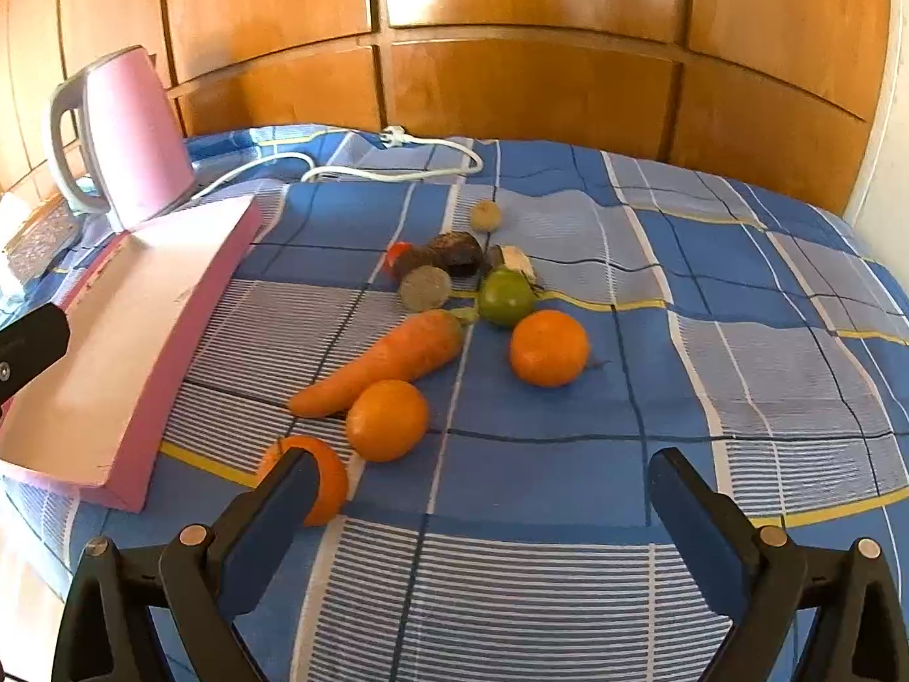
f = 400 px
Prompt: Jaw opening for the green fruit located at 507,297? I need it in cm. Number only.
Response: 3.3

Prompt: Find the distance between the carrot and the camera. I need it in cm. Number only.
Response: 20.1

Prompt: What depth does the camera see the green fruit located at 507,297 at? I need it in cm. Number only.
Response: 23.0

